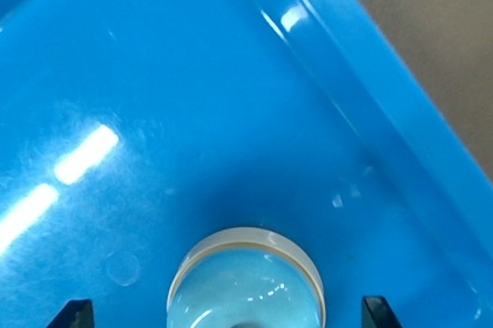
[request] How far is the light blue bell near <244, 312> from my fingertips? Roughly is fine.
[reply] The light blue bell near <244, 312> is 1 centimeter away.
